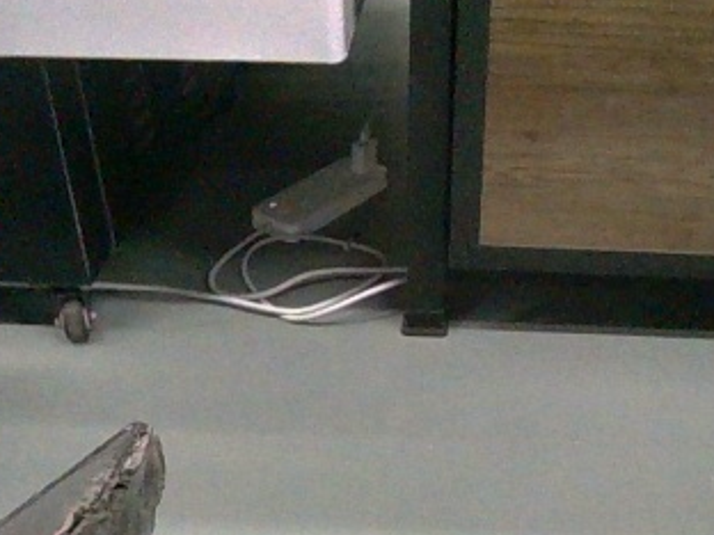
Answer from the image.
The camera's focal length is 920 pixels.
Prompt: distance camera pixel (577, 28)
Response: Approximately 32.1 inches.

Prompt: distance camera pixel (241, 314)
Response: Approximately 40.7 inches.

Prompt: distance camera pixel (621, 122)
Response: Approximately 33.7 inches.

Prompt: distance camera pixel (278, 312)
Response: Approximately 39.9 inches.

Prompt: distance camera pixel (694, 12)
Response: Approximately 31.3 inches.

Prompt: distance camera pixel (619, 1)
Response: Approximately 31.4 inches.

